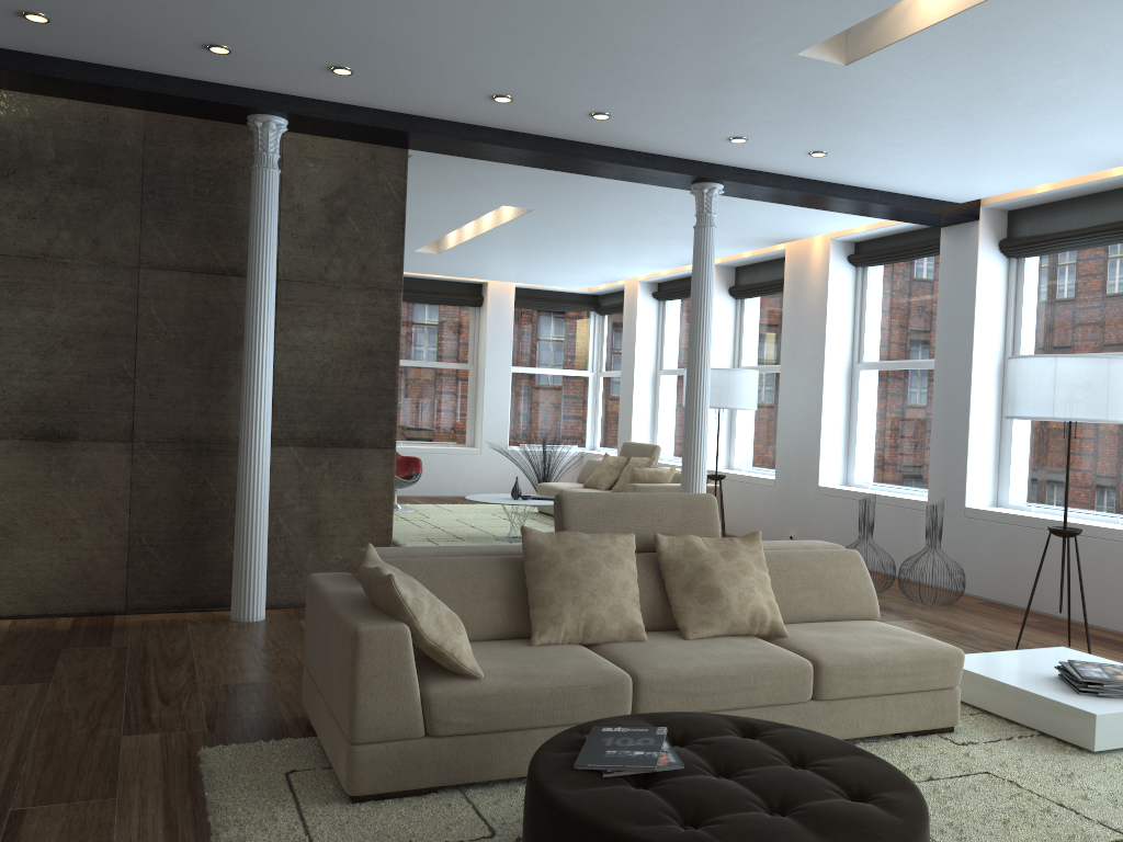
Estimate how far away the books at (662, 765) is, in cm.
268.7
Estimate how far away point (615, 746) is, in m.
2.671
